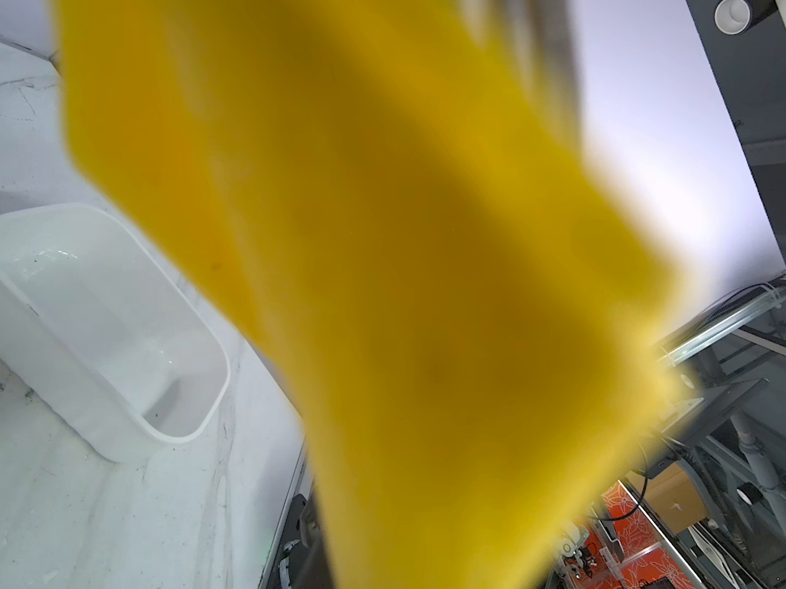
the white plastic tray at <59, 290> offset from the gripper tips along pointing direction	27.0cm
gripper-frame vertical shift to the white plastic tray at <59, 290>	down 10.7cm
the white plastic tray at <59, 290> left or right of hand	left
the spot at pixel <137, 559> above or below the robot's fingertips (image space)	below
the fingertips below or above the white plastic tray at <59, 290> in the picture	below
